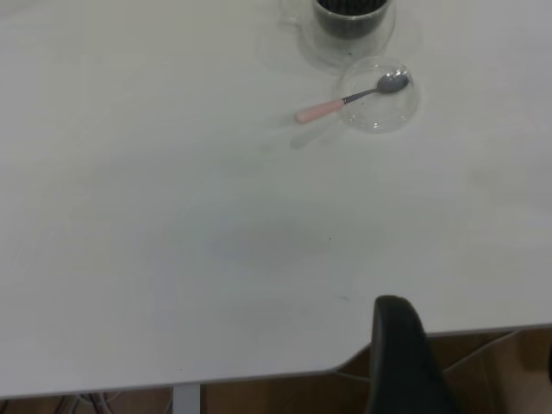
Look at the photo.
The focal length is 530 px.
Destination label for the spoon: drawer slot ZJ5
- What distance separates the point at (474, 368) from the camera, in cm? Answer in JSON.
- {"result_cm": 112.2}
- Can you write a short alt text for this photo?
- A small spoon rests across a clear dish on a white table, near a glass cup.
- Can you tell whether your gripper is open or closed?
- No, not enough of it shows.
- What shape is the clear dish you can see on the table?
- The clear dish is round.
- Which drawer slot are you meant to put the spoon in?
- The spoon should go in drawer slot ZJ5.
- Give an estimate of the distance between the spoon seen at (323, 109) and the point at (468, 241). Give it in cm. Answer in JSON.
- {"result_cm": 18.7}
- Camera distance of the spoon seen at (323, 109), in cm? Answer in JSON.
- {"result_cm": 52.2}
- depth from camera for the point at (27, 366)
Give it in cm. Answer in JSON.
- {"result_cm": 46.1}
